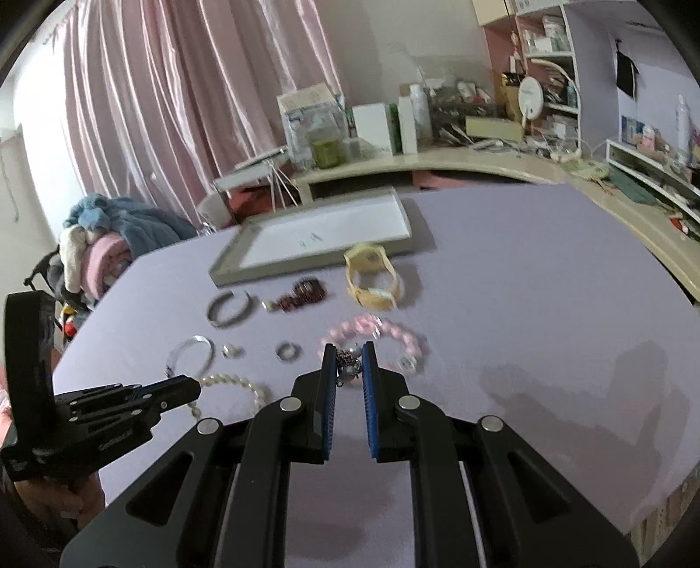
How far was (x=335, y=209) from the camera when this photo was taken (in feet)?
1.630

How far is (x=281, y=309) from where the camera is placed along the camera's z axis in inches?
12.29

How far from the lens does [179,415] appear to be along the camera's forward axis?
21.4cm

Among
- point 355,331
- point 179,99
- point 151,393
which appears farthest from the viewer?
point 179,99

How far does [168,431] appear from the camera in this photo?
19.8 centimetres

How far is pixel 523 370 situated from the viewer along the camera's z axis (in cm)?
18.4

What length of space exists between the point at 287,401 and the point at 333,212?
17.79 inches

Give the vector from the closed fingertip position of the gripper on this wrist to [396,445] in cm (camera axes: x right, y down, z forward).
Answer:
(1.2, 0.9, -6.4)

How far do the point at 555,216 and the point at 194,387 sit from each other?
0.533 meters

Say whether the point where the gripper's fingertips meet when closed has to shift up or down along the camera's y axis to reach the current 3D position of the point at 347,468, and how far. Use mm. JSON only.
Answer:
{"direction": "down", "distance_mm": 95}

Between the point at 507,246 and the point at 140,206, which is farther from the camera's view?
the point at 140,206

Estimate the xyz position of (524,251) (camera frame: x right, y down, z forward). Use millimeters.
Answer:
(229, -42, 298)

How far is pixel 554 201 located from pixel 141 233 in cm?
137.8

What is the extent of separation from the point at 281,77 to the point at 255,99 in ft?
0.504

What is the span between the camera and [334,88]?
2.909 ft

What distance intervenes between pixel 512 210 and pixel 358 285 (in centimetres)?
29.9

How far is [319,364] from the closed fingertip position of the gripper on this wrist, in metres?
0.121

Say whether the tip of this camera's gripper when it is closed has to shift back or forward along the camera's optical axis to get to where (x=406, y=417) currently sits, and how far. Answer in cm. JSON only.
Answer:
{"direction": "back", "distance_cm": 5.5}

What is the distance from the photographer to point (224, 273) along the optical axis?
14.34 inches

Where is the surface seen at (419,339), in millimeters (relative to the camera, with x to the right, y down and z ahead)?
(64, 51, 238)

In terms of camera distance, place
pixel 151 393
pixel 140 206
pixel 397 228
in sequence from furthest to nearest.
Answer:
pixel 140 206, pixel 397 228, pixel 151 393

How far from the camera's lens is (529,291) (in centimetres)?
24.7

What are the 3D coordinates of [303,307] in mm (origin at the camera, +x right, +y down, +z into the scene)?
(-53, 27, 308)

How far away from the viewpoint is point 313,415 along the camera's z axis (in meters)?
0.077

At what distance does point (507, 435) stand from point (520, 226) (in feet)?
1.238

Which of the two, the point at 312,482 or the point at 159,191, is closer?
the point at 312,482
